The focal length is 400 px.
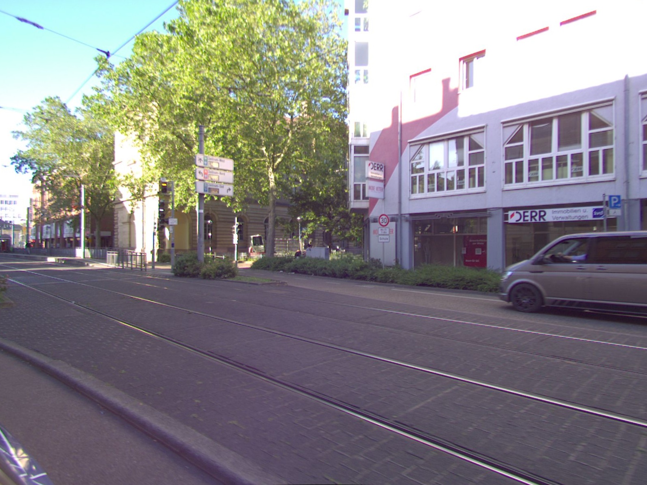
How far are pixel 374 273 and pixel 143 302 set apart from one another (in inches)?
436

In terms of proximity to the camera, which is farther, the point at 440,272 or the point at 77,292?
the point at 440,272

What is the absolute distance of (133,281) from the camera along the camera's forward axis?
1469 centimetres

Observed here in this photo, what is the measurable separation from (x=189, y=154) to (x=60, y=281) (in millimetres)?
21557

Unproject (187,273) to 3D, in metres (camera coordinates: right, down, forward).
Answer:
(-5.91, 1.30, 17.55)

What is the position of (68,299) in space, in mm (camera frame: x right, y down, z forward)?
(-6316, 1373, 10023)

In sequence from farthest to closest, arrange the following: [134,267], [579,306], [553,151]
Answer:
[134,267] → [553,151] → [579,306]

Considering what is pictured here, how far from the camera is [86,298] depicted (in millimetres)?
10165

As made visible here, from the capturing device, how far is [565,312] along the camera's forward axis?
8868 mm

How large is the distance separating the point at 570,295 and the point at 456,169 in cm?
953

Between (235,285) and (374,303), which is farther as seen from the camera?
(235,285)

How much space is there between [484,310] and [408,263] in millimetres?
9916

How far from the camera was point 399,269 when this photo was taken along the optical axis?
18.6 m

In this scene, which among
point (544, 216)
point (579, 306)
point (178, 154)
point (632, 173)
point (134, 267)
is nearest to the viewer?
point (579, 306)

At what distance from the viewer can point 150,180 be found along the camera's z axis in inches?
1272

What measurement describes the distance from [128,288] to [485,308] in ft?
33.6

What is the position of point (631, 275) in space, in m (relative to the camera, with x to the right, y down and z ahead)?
(6.13, 0.65, 8.01)

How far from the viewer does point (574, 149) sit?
1427cm

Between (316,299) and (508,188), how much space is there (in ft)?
32.9

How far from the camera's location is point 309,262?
21.9 metres

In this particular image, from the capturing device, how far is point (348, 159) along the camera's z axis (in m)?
24.8

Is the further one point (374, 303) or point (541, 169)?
point (541, 169)

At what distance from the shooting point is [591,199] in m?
13.9
